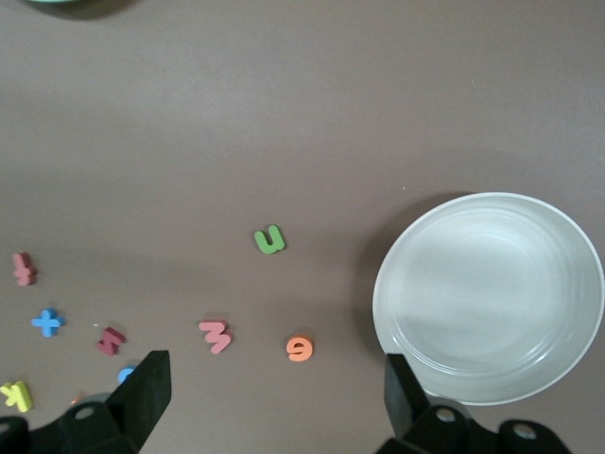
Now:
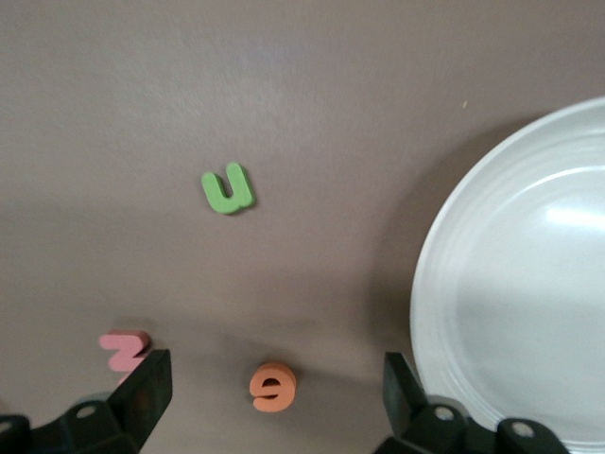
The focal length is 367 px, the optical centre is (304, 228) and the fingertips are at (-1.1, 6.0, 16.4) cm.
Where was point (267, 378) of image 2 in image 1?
[296, 343]
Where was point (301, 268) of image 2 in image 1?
[312, 283]
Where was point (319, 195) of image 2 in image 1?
[322, 242]
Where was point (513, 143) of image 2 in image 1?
[431, 214]
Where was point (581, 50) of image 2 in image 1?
[472, 158]
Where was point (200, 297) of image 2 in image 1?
[255, 299]
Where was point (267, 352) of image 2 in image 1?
[296, 328]
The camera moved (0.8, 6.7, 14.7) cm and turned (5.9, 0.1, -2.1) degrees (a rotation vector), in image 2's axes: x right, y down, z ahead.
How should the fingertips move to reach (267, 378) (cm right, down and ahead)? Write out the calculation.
In image 1: (296, 343)
Lens distortion: small
Without the rotation = (296, 343) rotated by (-5.9, -0.1, 2.1) degrees = (290, 386)
Shift in x = 290 - 267 = 23 px
Pixels from centre = 290 - 304 = -14 px
Depth = (focal length * move right - pixels from centre * move ahead) / shift = (367 * 0.8 - (-14) * 14.7) / 23 = (293.6 - (-205.8)) / 23 = 499.4 / 23 = 21.7 cm
Right of the camera = (x - centre x) * depth / focal length = (267 - 304) * 21.7 / 367 = -2.2 cm
Down from the camera = (y - centre y) * depth / focal length = (378 - 228) * 21.7 / 367 = 8.9 cm
Offset = (right, down, depth) - fingertips = (-2.2, 8.9, 21.7) - (-1.1, 6.0, 16.4) = (-1.1, 2.9, 5.3) cm
If I closed now, would that point be between the fingertips? no
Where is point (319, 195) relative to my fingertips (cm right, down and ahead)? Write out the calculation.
In image 1: (322, 242)
Lens distortion: small
Without the rotation = (322, 242) rotated by (-5.9, -0.1, 2.1) degrees = (320, 281)
Shift in y = 281 - 195 = 86 px
Pixels from centre = 281 - 228 = 53 px
Depth = (focal length * move down - pixels from centre * move ahead) / shift = (367 * 6.7 - 53 * 14.7) / 86 = (2458.9 - 779.1) / 86 = 1679.8 / 86 = 19.5 cm
Right of the camera = (x - centre x) * depth / focal length = (319 - 304) * 19.5 / 367 = 0.8 cm
Down from the camera = (y - centre y) * depth / focal length = (195 - 228) * 19.5 / 367 = -1.8 cm
Offset = (right, down, depth) - fingertips = (0.8, -1.8, 19.5) - (-1.1, 6.0, 16.4) = (1.9, -7.8, 3.1) cm
If I closed now, would that point be between the fingertips? no
